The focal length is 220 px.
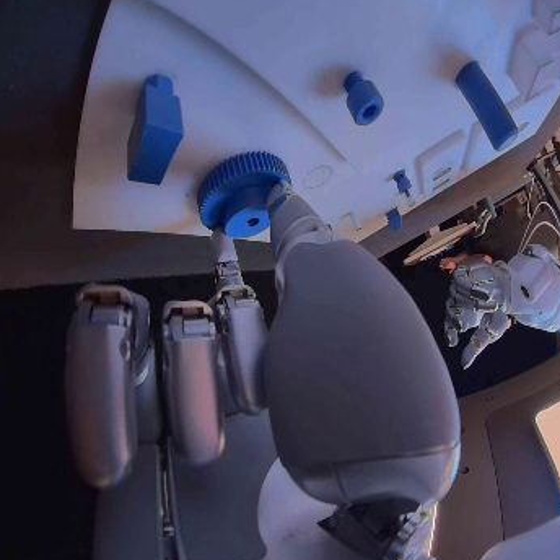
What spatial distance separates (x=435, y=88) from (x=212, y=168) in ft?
0.420

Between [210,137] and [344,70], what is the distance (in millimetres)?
63

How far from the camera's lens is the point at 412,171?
194mm

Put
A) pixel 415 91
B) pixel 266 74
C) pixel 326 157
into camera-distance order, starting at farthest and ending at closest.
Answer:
pixel 326 157 → pixel 415 91 → pixel 266 74

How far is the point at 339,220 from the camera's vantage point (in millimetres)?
250

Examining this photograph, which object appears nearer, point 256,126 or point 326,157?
point 256,126

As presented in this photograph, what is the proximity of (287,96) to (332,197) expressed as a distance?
129 millimetres

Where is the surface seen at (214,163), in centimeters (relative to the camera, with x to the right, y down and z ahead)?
(-3.5, -5.0, 10.7)

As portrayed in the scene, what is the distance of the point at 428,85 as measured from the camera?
80mm

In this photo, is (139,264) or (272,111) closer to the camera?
(272,111)

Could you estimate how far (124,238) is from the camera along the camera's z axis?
0.444 feet

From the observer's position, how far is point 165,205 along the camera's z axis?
12.3cm

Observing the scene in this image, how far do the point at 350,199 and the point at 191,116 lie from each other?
170 mm

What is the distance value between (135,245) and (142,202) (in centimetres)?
5.1

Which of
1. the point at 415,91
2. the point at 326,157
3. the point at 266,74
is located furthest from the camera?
the point at 326,157

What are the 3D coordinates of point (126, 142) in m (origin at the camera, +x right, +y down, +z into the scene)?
(-0.066, -0.047, 0.073)

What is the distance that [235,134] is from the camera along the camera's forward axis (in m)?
0.095

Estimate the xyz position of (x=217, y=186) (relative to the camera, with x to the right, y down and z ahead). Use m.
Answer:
(-0.032, -0.039, 0.107)

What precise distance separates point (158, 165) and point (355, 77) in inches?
3.03

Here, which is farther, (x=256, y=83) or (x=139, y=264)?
(x=139, y=264)

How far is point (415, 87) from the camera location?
0.263 ft

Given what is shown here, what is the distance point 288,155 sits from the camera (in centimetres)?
12.3

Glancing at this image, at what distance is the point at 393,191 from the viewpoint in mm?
224
